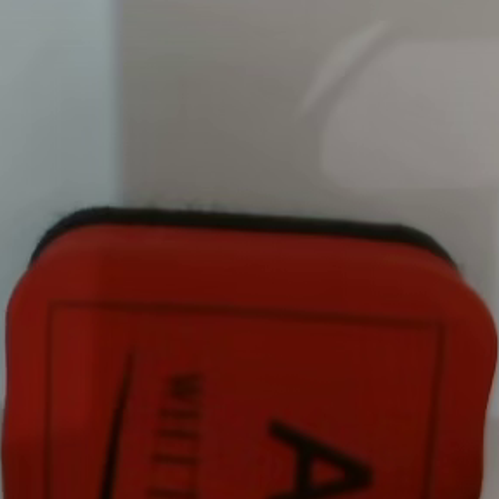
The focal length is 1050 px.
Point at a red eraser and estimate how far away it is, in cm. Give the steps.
Pixel: (245, 421)
Edge pixels: (4, 447), (480, 453)
Size in pixels = √((480 − 4)² + (453 − 447)²) = 476 px
Real size ≈ 5.4 cm
Depth = focal length × real size / size in pixels = 1050 × 5.4 / 476 = 11.9 cm
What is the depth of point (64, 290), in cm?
11.9
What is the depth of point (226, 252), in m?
0.117
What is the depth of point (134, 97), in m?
0.124
